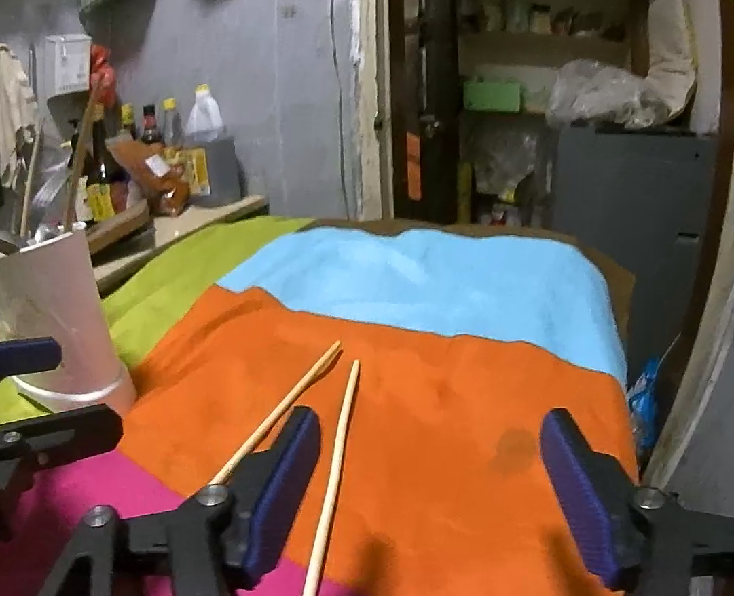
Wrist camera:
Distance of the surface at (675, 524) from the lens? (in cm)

Around 5.2 centimetres.

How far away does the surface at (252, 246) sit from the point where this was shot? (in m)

Around 0.485 metres.

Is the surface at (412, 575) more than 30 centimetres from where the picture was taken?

Nope.

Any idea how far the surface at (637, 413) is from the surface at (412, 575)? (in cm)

Around 107.1 centimetres.

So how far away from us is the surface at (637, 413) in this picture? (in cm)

Around 91.9 centimetres.

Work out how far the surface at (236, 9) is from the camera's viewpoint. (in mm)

Around 682 millimetres.

